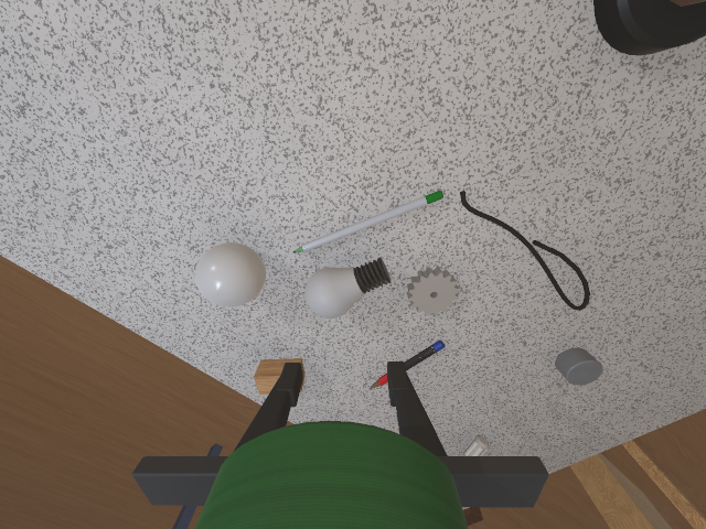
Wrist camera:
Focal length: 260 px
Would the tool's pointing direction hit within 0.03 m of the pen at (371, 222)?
Nope
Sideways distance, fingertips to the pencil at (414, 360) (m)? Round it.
Right by 0.07 m
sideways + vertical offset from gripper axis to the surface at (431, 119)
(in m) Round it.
Right by 0.06 m, up by 0.12 m
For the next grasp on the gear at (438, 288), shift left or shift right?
Right
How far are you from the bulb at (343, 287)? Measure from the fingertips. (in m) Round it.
Around 0.10 m
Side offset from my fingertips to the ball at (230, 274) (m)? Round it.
Left by 0.09 m
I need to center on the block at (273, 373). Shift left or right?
Left
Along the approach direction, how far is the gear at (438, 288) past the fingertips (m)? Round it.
Around 0.12 m
